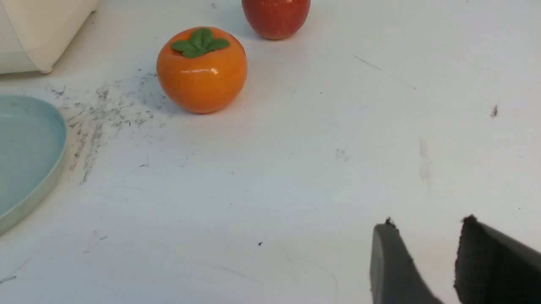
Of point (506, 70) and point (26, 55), point (26, 55) is higher.
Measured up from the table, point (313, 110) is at 0.0 centimetres.
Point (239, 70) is 4.0 centimetres above the table.
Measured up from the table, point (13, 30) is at 6.4 centimetres.
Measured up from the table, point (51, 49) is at 2.9 centimetres.
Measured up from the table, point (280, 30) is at 1.8 centimetres.
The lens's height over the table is 22.2 centimetres.
